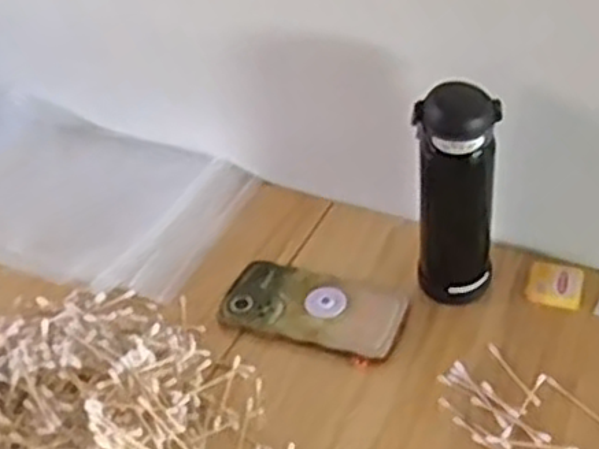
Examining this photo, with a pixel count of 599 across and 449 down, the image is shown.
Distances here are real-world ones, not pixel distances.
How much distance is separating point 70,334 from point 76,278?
0.13 meters

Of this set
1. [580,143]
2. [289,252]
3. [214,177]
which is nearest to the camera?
[580,143]

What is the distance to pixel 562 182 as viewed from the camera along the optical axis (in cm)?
81.6

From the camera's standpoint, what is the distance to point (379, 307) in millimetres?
809

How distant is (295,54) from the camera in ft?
2.80

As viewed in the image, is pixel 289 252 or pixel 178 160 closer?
pixel 289 252

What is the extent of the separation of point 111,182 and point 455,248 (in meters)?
0.38

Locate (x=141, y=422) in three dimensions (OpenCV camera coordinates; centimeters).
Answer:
(-11.6, 14.8, 71.5)

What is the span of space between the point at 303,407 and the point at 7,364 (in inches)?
8.93

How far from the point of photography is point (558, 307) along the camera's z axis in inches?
31.19

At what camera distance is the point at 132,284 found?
0.86m

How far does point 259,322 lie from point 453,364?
0.17 meters

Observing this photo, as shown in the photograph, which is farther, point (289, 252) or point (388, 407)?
point (289, 252)

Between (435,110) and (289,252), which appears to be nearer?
(435,110)

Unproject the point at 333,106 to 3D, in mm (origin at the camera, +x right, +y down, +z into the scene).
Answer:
(34, -116, 876)

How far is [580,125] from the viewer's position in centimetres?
75.7

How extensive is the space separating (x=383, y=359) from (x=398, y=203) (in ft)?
0.66

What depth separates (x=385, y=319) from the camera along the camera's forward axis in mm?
807

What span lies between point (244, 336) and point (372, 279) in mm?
120

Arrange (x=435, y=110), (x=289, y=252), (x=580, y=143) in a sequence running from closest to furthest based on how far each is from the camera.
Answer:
(x=435, y=110) → (x=580, y=143) → (x=289, y=252)

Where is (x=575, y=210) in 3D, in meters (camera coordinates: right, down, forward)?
(0.261, -0.013, 0.828)

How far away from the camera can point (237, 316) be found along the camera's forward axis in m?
0.82

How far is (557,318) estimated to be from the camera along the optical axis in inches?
30.95
